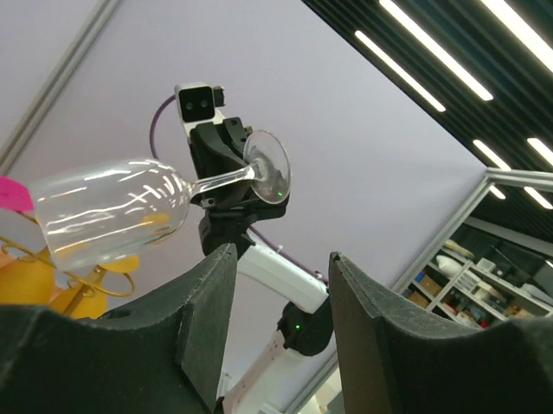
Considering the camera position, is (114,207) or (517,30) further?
(517,30)

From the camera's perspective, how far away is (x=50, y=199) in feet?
0.633

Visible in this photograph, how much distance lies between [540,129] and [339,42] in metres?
2.669

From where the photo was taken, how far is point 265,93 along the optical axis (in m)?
0.848

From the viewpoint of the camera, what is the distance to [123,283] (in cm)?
91.6

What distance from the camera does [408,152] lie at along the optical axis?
2.935 ft

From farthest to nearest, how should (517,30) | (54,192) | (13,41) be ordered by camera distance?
(517,30), (13,41), (54,192)

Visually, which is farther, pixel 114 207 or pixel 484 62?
pixel 484 62

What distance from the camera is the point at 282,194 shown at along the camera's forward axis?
0.976 ft

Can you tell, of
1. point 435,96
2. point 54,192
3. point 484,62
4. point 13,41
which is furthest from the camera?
point 435,96

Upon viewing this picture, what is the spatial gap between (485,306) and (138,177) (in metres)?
5.122

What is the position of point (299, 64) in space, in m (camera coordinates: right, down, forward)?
(0.056, -0.354, 0.838)

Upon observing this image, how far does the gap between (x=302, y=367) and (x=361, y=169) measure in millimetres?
607

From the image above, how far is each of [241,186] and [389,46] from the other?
3476 mm

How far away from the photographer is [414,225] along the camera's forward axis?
3.067ft

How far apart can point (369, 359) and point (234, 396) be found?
65.5 cm

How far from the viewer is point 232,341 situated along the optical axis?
0.973m

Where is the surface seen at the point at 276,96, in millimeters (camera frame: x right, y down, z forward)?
(0, -278, 850)

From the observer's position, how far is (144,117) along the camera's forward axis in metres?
0.844

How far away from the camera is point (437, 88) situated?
330.6 centimetres

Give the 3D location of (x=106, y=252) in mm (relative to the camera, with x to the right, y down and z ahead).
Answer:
(-107, 29, 213)

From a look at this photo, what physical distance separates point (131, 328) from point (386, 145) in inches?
35.92

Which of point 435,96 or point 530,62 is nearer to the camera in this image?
point 530,62
